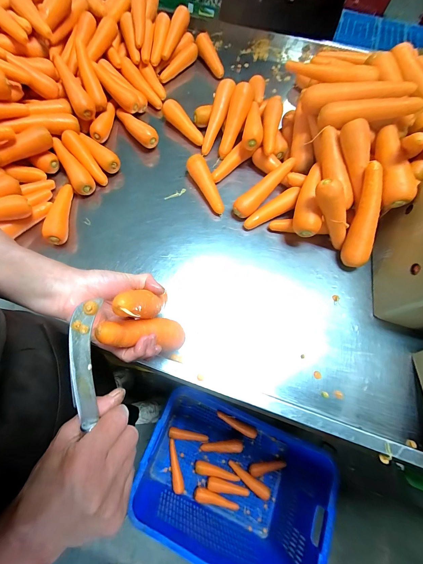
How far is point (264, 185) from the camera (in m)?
0.551
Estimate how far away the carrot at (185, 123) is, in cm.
66.8
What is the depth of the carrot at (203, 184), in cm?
58.3
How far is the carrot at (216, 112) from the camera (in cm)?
63.3
